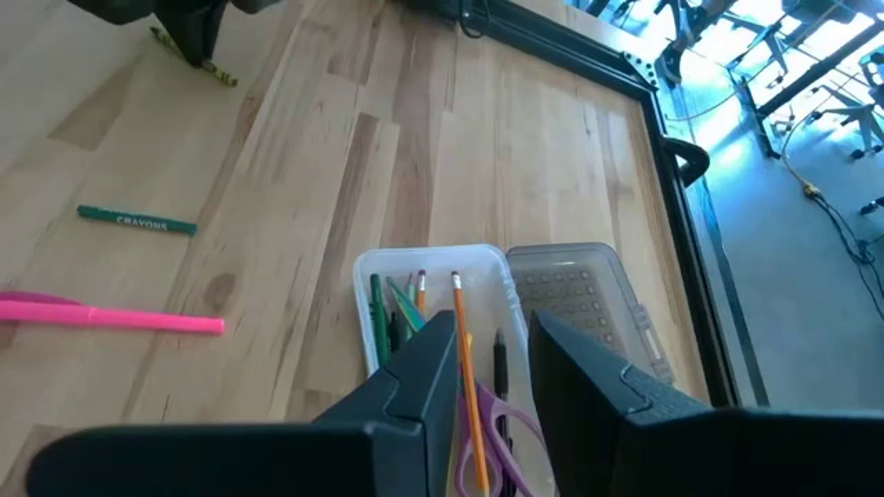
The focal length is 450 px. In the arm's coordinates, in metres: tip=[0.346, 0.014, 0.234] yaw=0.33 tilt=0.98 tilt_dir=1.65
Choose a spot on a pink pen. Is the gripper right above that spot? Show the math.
Pink pen: at (25, 308)
Where the gripper would land: (339, 460)
Gap right in the picture ≈ -0.198 m
Gap up in the picture ≈ 0.071 m
Picture right, in the arm's axes = (cos(yaw), sin(yaw)) = (cos(0.33), sin(0.33)) = (0.946, 0.324)
Picture up, in the arm's axes = (-sin(yaw), cos(yaw)) = (-0.324, 0.946)
Move = gap right × picture right + gap up × picture up = -0.198 × (0.946, 0.324) + 0.071 × (-0.324, 0.946) = (-0.210, 0.003) m
Target = tip + move = (0.346, 0.014) + (-0.210, 0.003) = (0.136, 0.017) m
Distance to move = √((-0.210)² + 0.003²) = 0.210 m
Lined up (within 0.02 m)? 0.210 ≥ 0.02, so no
